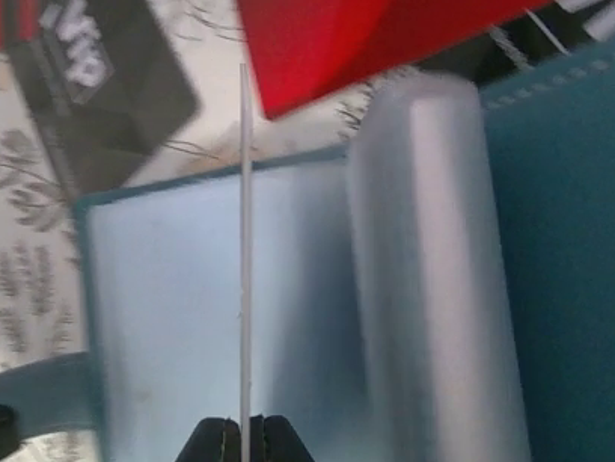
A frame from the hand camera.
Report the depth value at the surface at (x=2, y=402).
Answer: approximately 15.2 centimetres
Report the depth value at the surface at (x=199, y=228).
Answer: approximately 13.8 centimetres
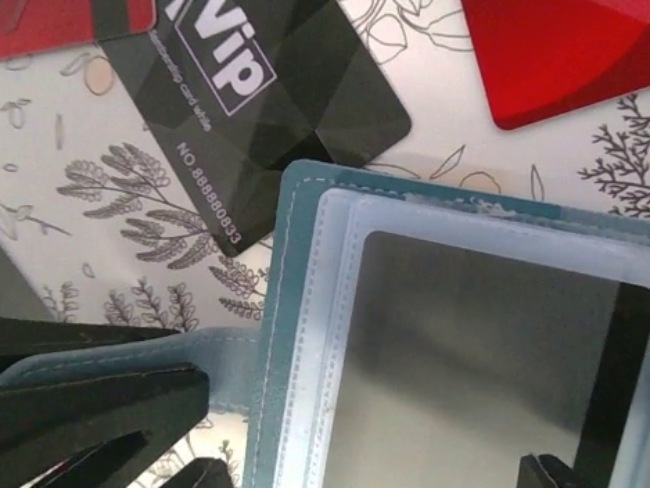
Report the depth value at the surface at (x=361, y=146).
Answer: approximately 12.9 centimetres
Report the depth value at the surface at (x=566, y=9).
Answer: approximately 11.1 centimetres
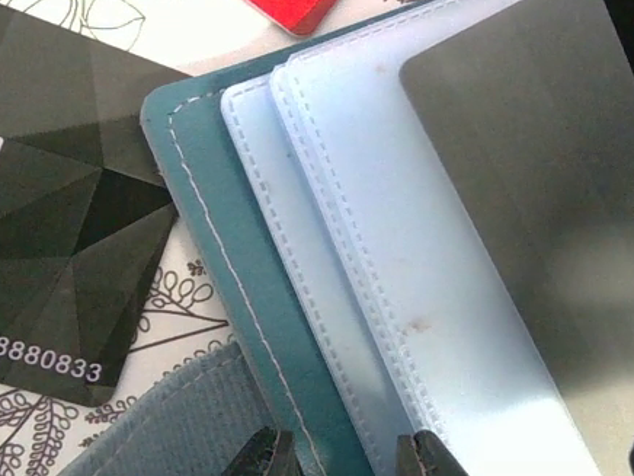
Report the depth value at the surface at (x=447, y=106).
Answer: approximately 9.7 centimetres
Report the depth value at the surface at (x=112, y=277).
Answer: approximately 9.7 centimetres
